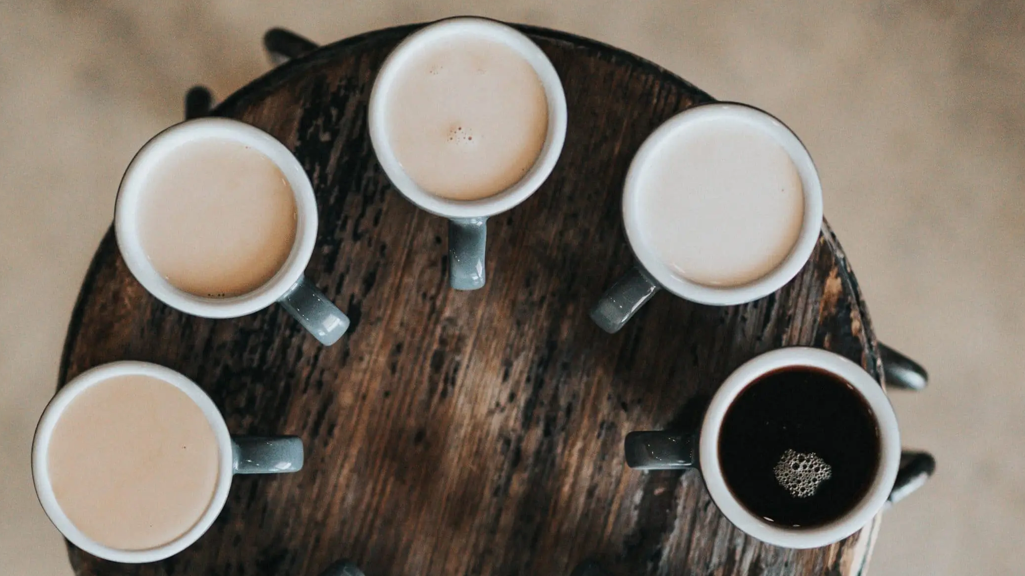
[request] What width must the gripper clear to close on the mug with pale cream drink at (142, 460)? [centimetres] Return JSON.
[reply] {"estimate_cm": 8.6}
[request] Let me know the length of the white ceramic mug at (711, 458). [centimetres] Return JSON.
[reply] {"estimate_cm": 11.4}
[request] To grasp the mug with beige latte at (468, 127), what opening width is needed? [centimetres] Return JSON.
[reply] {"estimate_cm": 8.6}
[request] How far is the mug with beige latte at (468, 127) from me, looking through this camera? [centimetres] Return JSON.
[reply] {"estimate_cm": 48.6}
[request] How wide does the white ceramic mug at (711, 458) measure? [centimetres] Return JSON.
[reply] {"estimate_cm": 8.0}
